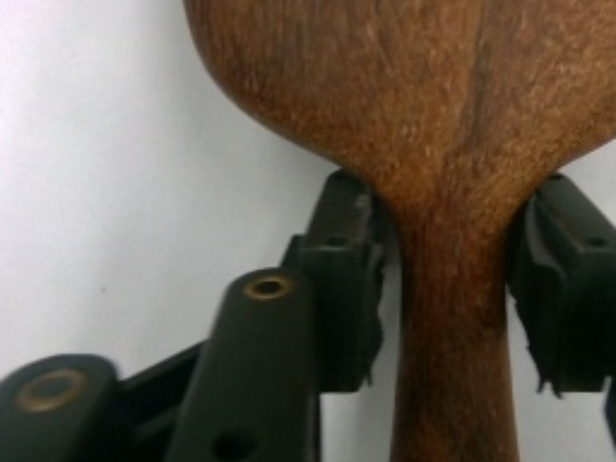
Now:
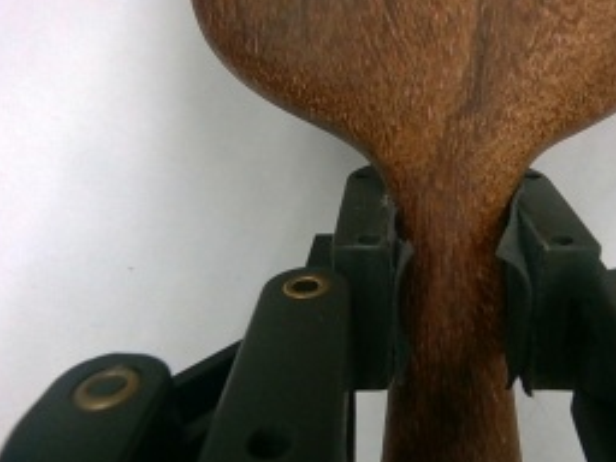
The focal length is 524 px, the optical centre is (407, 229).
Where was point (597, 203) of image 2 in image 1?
out of view
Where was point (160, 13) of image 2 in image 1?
out of view
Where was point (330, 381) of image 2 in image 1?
on the gripper
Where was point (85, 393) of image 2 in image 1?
on the gripper
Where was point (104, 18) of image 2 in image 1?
out of view
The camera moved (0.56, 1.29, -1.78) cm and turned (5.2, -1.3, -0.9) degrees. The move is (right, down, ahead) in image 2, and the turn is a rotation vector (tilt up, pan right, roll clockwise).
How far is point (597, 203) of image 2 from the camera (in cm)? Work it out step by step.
Same point in image 1: out of view, so can't triangulate
Estimated depth ≈ 12.9 cm
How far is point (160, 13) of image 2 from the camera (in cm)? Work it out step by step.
Same point in image 1: out of view, so can't triangulate
Estimated depth ≈ 13.0 cm
